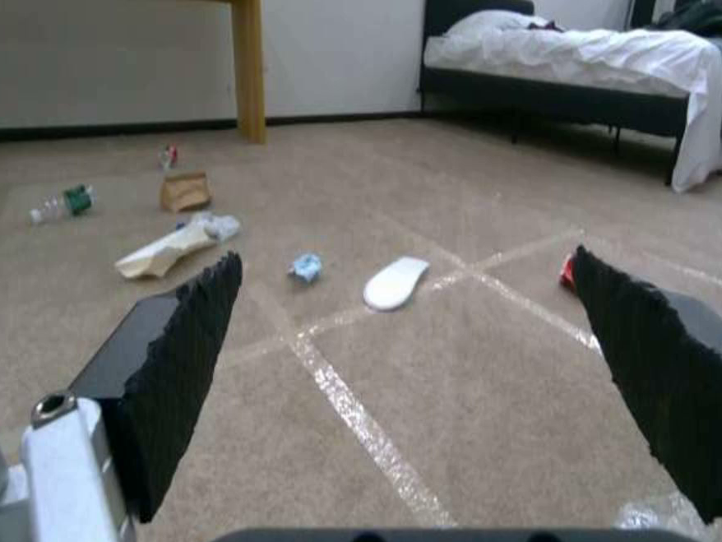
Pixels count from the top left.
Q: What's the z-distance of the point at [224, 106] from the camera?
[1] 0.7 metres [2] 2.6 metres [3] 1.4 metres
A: [2] 2.6 metres
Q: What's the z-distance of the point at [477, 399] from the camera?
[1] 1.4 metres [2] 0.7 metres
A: [2] 0.7 metres
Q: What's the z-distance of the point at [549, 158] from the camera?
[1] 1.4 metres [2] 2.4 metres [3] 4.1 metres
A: [2] 2.4 metres
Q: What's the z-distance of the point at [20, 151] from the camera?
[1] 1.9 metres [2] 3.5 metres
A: [1] 1.9 metres
